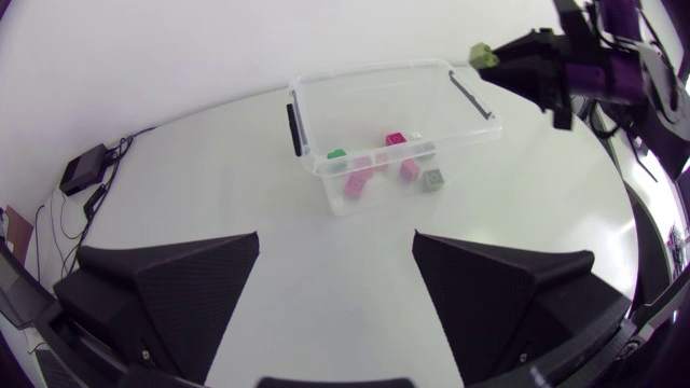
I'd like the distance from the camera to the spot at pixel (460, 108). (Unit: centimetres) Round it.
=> About 37 cm.
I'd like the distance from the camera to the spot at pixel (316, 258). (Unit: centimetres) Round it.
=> About 37 cm.
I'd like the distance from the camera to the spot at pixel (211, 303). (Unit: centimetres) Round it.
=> About 6 cm.
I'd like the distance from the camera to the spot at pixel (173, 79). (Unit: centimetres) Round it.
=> About 51 cm.
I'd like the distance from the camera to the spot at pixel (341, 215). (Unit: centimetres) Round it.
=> About 41 cm.
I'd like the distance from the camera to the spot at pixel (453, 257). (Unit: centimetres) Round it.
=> About 7 cm.
